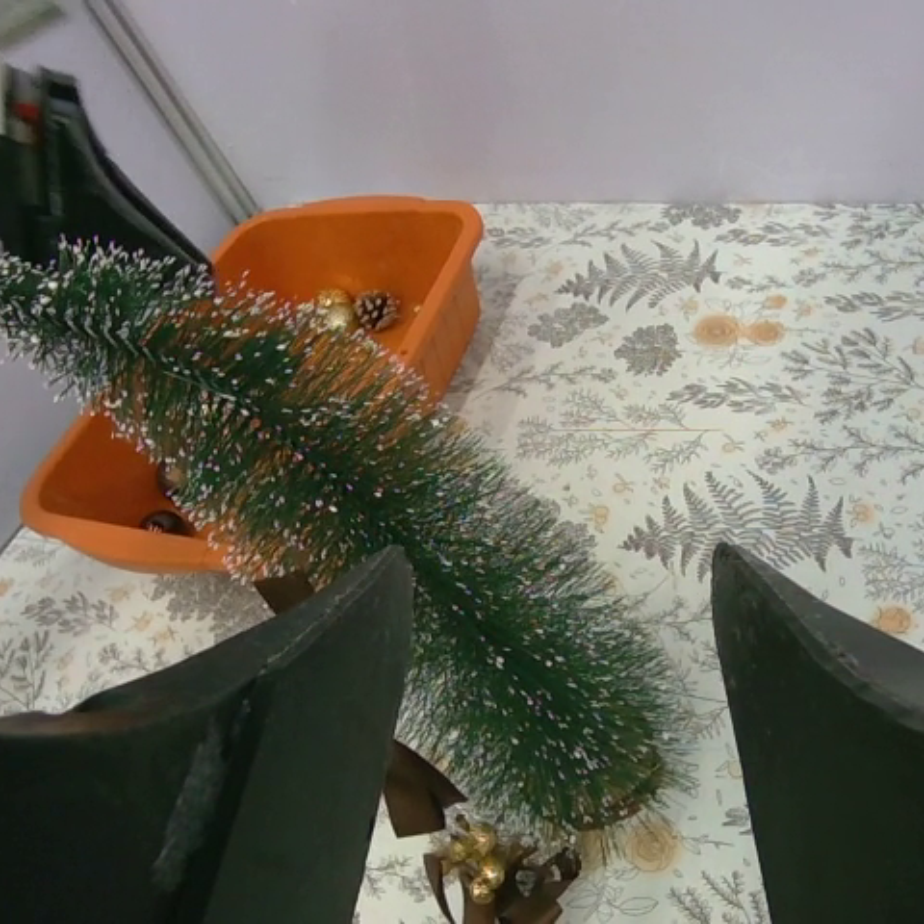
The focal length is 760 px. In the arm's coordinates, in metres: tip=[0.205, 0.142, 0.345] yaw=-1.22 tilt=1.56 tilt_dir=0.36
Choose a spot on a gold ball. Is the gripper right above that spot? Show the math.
Gold ball: pixel (478, 890)
Where the gripper would land: (733, 891)
Error right in the picture ≈ -0.113 m
Error up in the picture ≈ -0.009 m
Picture right, in the arm's axes = (cos(yaw), sin(yaw)) = (cos(-1.22), sin(-1.22)) = (0.344, -0.939)
Picture up, in the arm's axes = (-sin(yaw), cos(yaw)) = (0.939, 0.344)
Move = error right × picture right + error up × picture up = -0.113 × (0.344, -0.939) + (-0.009) × (0.939, 0.344) = (-0.047, 0.103) m
Goal = tip + move = (0.205, 0.142) + (-0.047, 0.103) = (0.158, 0.245) m
Distance to move = √((-0.047)² + 0.103²) = 0.113 m
Lined up (within 0.02 m)? 0.113 ≥ 0.02, so no
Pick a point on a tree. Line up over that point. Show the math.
Tree: pixel (316, 451)
Where the gripper would land: (733, 891)
Error right in the picture ≈ -0.093 m
Error up in the picture ≈ 0.082 m
Picture right, in the arm's axes = (cos(yaw), sin(yaw)) = (cos(-1.22), sin(-1.22)) = (0.344, -0.939)
Picture up, in the arm's axes = (-sin(yaw), cos(yaw)) = (0.939, 0.344)
Move = error right × picture right + error up × picture up = -0.093 × (0.344, -0.939) + 0.082 × (0.939, 0.344) = (0.045, 0.116) m
Goal = tip + move = (0.205, 0.142) + (0.045, 0.116) = (0.250, 0.258) m
Distance to move = √(0.045² + 0.116²) = 0.124 m
Already lined up (within 0.02 m)? 0.124 ≥ 0.02, so no
